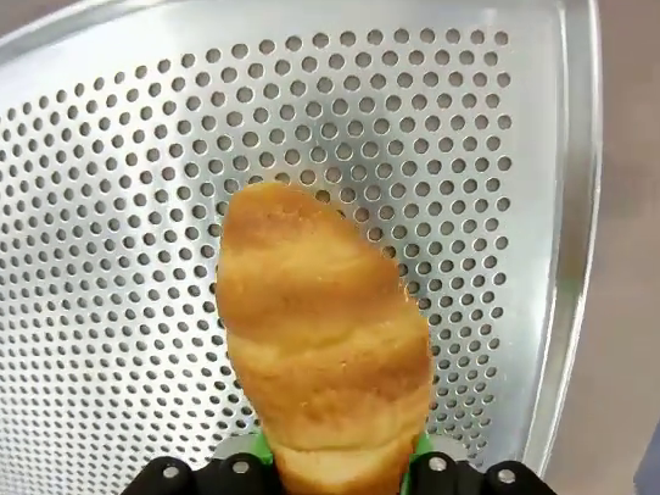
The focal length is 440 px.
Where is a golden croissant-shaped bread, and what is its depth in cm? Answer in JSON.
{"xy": [329, 345], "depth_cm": 10.0}
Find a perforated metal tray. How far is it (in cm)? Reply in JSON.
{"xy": [434, 110], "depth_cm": 12.9}
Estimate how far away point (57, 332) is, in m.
0.159
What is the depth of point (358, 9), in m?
0.115
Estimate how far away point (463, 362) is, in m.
0.172
